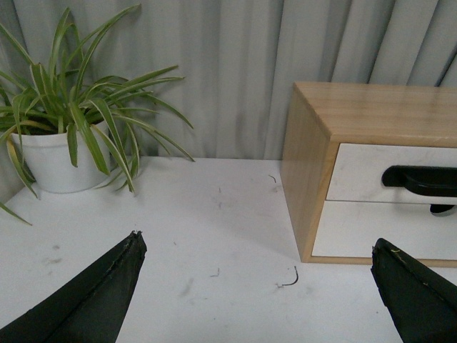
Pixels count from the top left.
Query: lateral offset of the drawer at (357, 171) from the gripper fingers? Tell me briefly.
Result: Approximately 147 millimeters to the right.
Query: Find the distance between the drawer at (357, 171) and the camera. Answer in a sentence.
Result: It's about 343 millimeters away.
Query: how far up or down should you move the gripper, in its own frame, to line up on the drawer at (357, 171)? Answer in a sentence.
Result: Go 98 millimeters down.
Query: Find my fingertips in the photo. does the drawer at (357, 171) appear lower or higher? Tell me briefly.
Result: In the photo, the drawer at (357, 171) appears higher than the fingertips.
